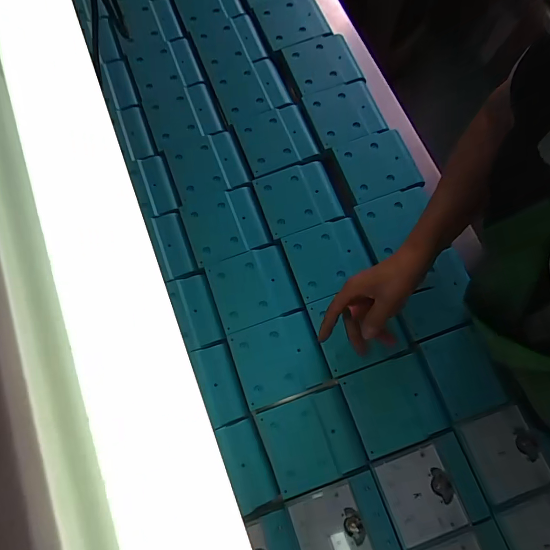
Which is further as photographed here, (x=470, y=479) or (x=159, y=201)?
(x=159, y=201)

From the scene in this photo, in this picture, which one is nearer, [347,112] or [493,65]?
[347,112]

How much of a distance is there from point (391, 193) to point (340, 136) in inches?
4.70

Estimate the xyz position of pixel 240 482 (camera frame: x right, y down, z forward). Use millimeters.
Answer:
(-41, 252, 460)

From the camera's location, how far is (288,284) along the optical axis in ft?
1.719

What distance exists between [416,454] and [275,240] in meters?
0.327

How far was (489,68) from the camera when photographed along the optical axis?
146.1 cm

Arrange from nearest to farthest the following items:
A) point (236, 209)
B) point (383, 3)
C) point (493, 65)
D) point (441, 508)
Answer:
point (441, 508) < point (236, 209) < point (383, 3) < point (493, 65)

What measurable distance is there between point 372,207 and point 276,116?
20.9 centimetres

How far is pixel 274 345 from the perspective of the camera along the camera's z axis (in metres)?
0.501

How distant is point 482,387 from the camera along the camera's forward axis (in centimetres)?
47.5

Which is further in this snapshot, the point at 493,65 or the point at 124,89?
the point at 493,65

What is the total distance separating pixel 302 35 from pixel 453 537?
747mm

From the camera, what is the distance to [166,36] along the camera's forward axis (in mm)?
641

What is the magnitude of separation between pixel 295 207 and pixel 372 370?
250mm

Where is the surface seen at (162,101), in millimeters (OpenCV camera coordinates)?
(-184, -283, 617)

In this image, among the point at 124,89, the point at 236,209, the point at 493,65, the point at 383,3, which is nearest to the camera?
the point at 236,209

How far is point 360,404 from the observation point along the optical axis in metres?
0.477

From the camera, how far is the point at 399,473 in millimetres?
457

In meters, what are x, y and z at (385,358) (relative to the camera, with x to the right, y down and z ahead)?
(0.143, 0.108, 0.492)

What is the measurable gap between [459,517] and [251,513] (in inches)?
9.62

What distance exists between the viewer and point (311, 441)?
0.466m

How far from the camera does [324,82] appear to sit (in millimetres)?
602
